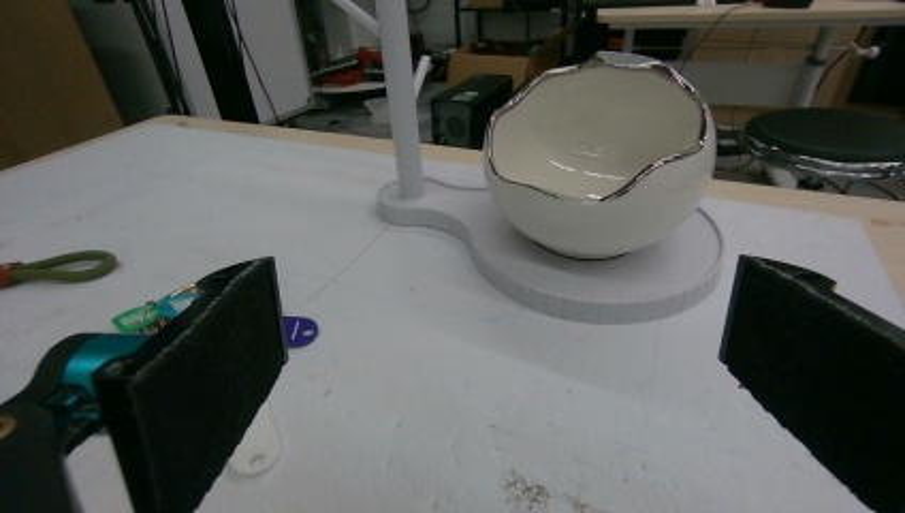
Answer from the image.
Q1. How about the white egg-shaped bowl, does it exceed 200 mm across?
A1. no

Q2. Depth to the white egg-shaped bowl, please. [millimetres] Use a full sentence.
A2. From the lens, the white egg-shaped bowl is about 320 mm away.

